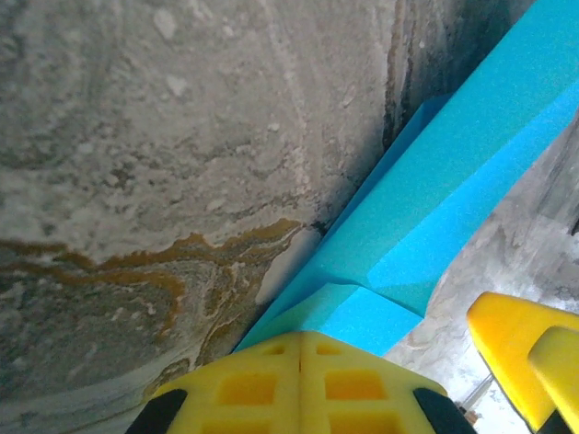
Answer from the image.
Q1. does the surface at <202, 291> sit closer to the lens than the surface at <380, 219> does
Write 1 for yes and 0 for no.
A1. 1

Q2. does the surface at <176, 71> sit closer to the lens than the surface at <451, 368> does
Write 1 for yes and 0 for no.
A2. 1

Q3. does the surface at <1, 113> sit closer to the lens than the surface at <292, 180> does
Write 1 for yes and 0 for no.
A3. 1

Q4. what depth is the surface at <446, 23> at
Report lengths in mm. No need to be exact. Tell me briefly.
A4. The depth is 75 millimeters.

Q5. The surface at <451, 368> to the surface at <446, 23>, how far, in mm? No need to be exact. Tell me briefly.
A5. Approximately 283 millimeters.

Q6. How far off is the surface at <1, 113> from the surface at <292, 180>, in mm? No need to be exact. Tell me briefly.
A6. Just about 42 millimeters.

